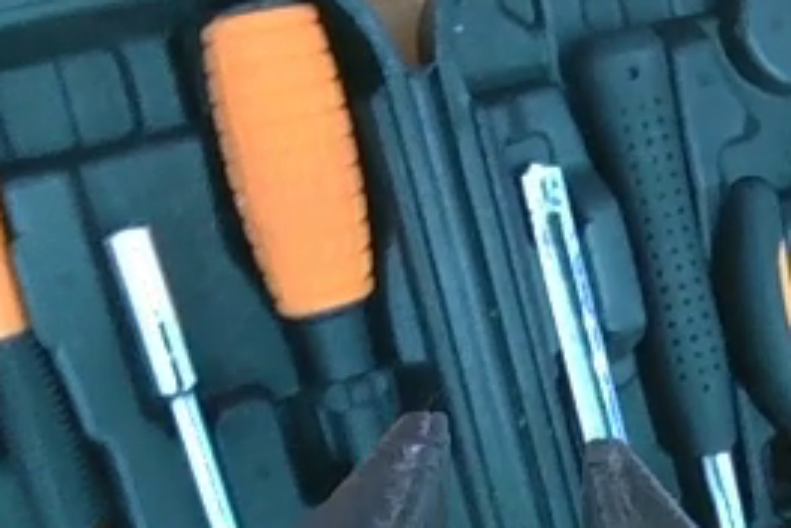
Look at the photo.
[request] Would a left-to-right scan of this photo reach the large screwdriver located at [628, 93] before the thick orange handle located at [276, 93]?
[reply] no
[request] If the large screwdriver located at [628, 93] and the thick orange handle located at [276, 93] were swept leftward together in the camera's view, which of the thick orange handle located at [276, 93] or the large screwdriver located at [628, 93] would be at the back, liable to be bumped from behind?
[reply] the large screwdriver
